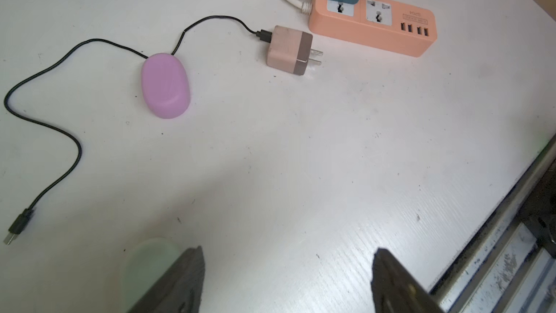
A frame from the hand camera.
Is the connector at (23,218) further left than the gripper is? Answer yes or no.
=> yes
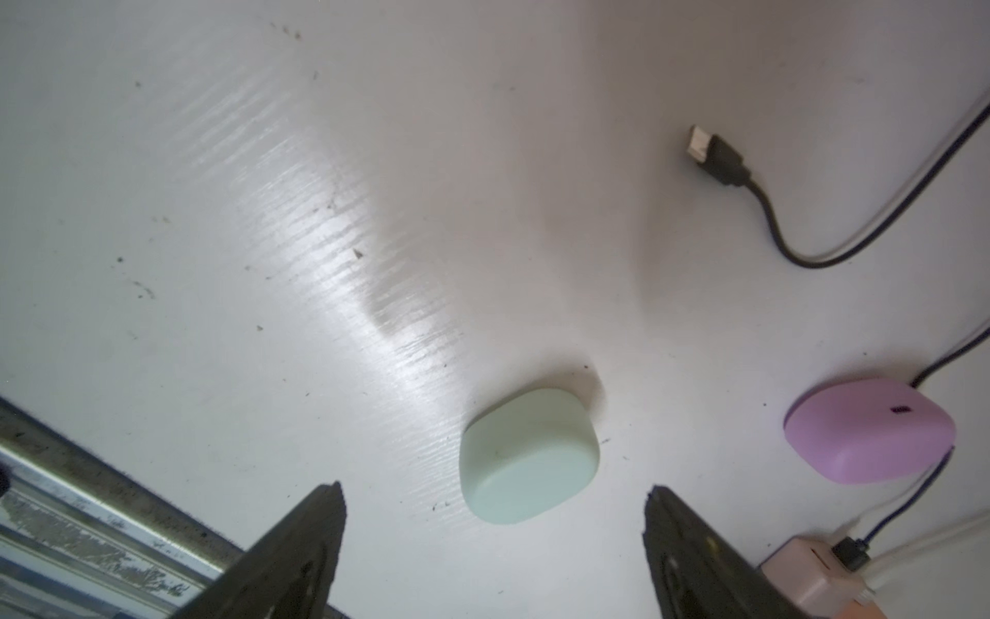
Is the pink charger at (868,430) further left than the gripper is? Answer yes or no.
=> no
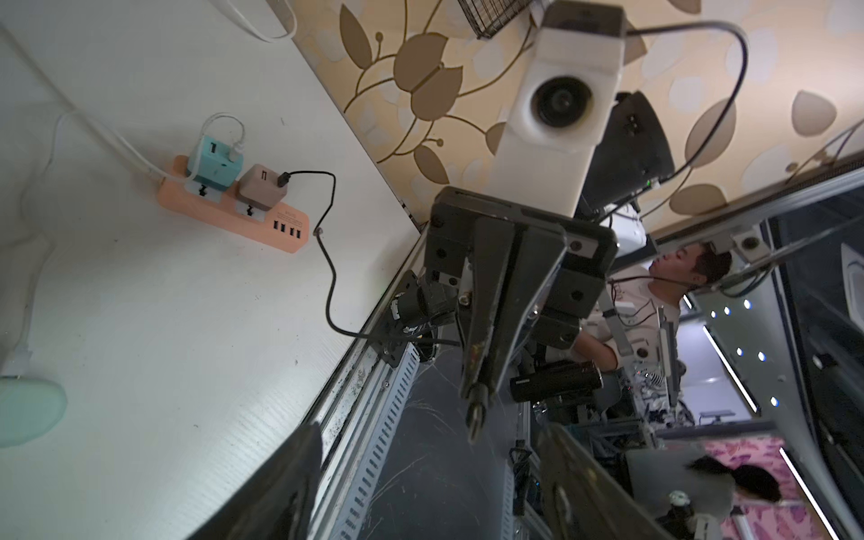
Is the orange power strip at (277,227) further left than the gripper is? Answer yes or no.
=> yes
